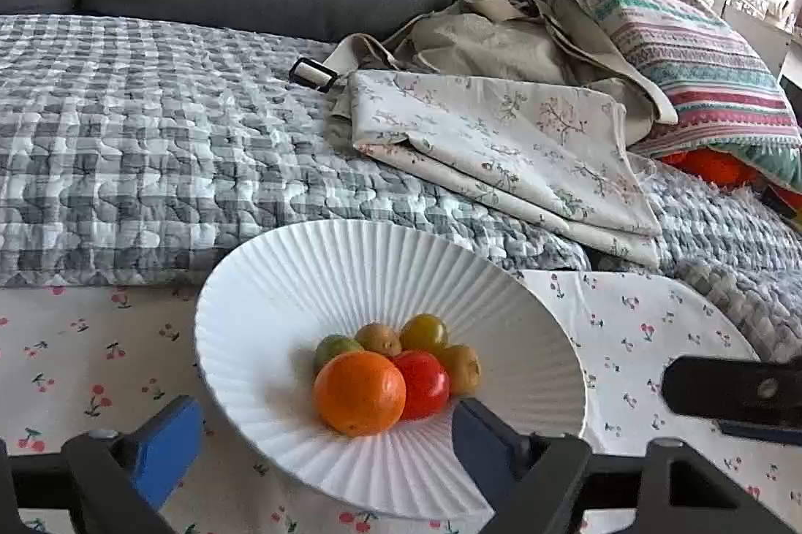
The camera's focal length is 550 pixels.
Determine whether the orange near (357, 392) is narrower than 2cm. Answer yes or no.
no

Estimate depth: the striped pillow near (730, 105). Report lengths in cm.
It's about 52.2cm away.

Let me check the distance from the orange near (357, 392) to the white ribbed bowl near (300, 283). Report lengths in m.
approx 0.104m

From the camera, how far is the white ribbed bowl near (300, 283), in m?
Roughly 0.328m.

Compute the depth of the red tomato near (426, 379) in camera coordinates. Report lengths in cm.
Maybe 27.4cm.

